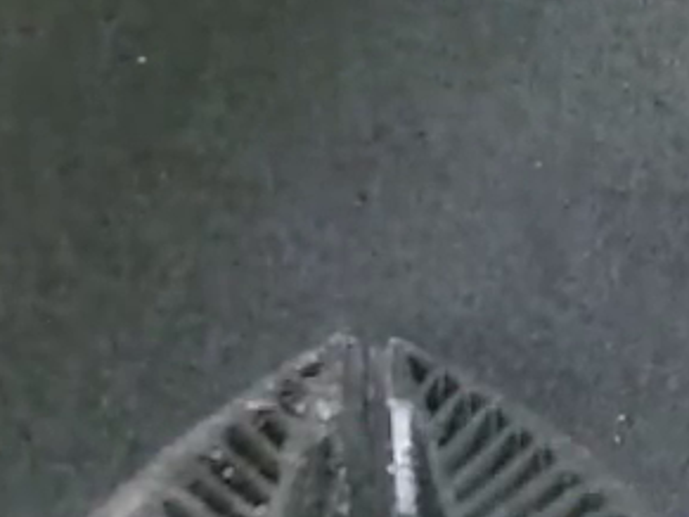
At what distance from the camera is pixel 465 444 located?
4.47 inches

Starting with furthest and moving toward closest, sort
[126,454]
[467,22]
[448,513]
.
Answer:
[467,22]
[126,454]
[448,513]

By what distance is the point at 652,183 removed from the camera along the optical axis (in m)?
0.169

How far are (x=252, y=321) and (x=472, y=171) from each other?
0.132 feet

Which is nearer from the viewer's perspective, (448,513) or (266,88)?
(448,513)

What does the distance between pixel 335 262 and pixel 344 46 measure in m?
0.032

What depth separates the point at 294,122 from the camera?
0.502ft

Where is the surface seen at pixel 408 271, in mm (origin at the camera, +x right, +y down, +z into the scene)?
(9, 2, 155)

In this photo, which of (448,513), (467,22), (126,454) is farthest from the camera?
(467,22)

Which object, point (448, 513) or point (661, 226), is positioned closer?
point (448, 513)

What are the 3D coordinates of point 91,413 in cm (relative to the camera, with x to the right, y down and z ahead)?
(-3.1, 1.9, 13.9)

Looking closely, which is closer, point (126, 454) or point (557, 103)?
point (126, 454)

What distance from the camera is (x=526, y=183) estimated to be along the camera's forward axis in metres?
0.162

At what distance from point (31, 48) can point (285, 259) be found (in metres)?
0.043

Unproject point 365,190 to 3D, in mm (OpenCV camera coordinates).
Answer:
(3, -10, 154)

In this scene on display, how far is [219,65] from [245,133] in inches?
0.40

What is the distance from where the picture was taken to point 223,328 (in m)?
0.146

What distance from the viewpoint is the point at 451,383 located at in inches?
4.91

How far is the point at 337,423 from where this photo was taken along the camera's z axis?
125 mm

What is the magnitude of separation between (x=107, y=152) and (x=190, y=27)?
0.070 ft

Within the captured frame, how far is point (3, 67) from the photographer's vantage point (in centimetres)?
14.3

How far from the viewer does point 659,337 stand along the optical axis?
0.165m

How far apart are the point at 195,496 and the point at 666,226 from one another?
0.312 feet
